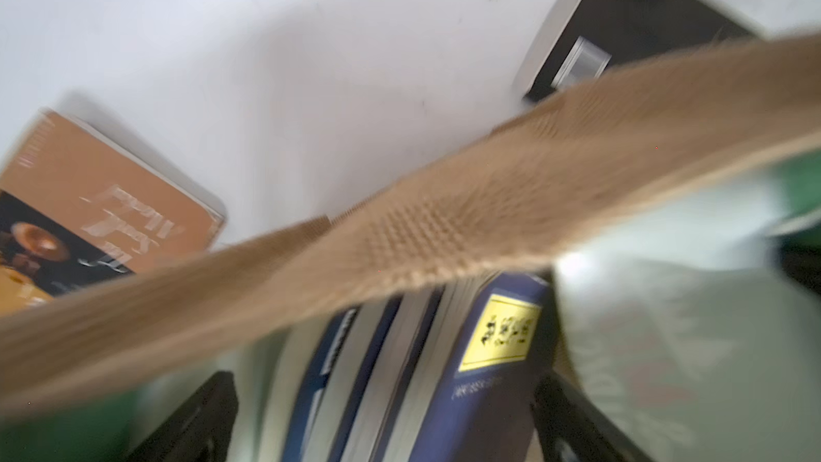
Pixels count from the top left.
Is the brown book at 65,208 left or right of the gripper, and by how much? left 23.7 centimetres
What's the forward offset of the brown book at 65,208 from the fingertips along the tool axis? approximately 16.4 centimetres
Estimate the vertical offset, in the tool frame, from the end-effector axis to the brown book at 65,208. down 4.1 centimetres
